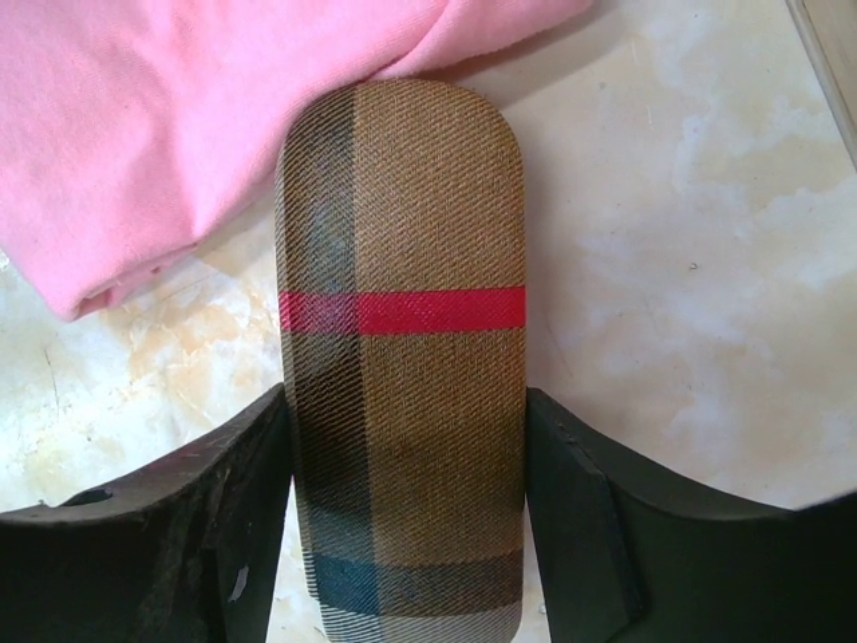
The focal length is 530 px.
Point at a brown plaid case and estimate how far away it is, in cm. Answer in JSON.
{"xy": [399, 177], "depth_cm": 11.4}
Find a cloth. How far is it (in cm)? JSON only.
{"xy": [150, 110], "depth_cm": 13.8}
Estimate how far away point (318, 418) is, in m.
0.125
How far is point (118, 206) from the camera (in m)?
0.137
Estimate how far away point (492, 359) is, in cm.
12.2
